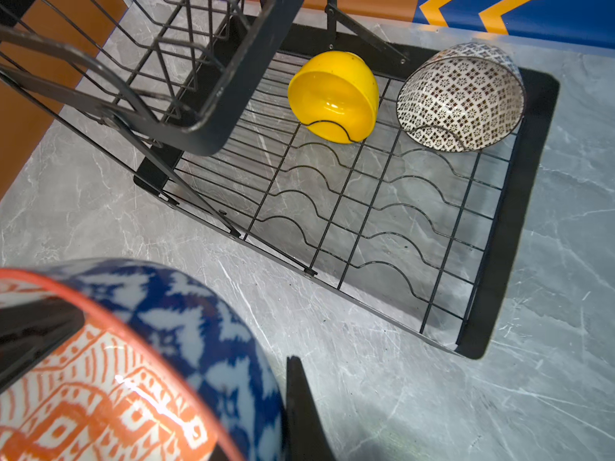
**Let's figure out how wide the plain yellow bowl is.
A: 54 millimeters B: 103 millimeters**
B

